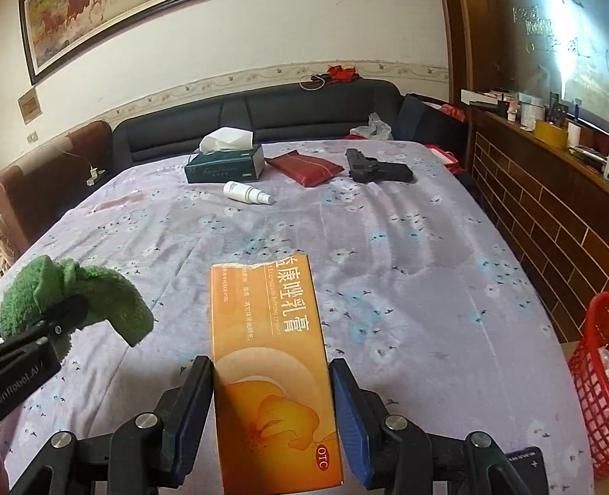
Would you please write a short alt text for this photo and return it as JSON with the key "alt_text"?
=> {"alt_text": "An orange medicine box held by a robot gripper above a table with a floral cloth, with a sofa in the background."}
How far is it from the orange box at 273,369 over to the surface at 272,37? Give it in millimeters. Tell me briefly.
=> approx 1862mm
Which one is less deep in the scene, the surface at 156,136 or the orange box at 273,369? Tell me briefly.
=> The orange box at 273,369 sits closer.
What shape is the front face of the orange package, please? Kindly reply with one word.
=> Rectangular
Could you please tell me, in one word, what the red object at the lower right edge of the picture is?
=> Basket
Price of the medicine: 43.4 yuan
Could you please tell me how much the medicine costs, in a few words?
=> 43.4 yuan
Which is nearer to us in this shot, the surface at 148,284 or the surface at 113,320? Tell me briefly.
=> I'd say the surface at 113,320.
If I'm looking through this camera, how far away is the surface at 272,37? Give it in millimeters. Tell me briefly.
=> That's 1434mm.
